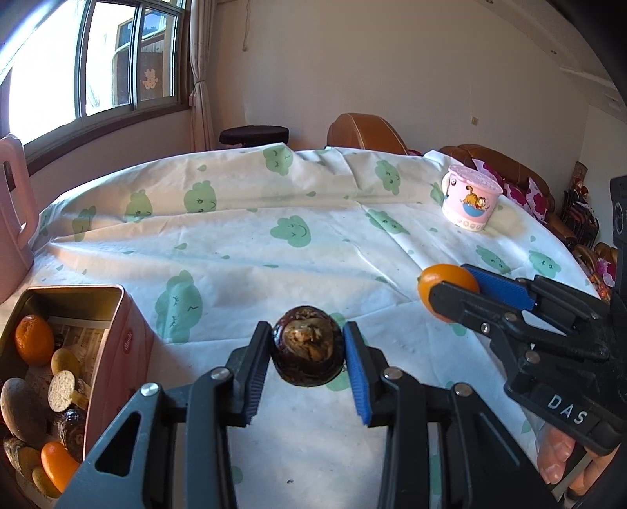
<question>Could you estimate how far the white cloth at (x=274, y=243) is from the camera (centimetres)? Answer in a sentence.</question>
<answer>The white cloth at (x=274, y=243) appears at a camera distance of 24.8 centimetres.</answer>
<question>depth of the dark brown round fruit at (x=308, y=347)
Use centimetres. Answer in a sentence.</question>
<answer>Relative to the camera, the dark brown round fruit at (x=308, y=347) sits at a depth of 10.0 centimetres.</answer>
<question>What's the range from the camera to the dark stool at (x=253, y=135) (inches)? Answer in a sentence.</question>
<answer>Along the camera's viewing axis, the dark stool at (x=253, y=135) is 65.9 inches out.</answer>
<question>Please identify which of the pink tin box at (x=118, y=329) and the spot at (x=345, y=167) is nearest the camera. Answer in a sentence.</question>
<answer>Looking at the pink tin box at (x=118, y=329) and the spot at (x=345, y=167), what sits nearer the lens is the pink tin box at (x=118, y=329).</answer>
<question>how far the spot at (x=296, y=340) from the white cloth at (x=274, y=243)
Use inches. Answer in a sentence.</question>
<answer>From the spot at (x=296, y=340) to the white cloth at (x=274, y=243) it is 6.3 inches.</answer>
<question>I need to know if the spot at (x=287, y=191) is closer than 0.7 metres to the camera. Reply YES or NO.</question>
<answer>YES</answer>
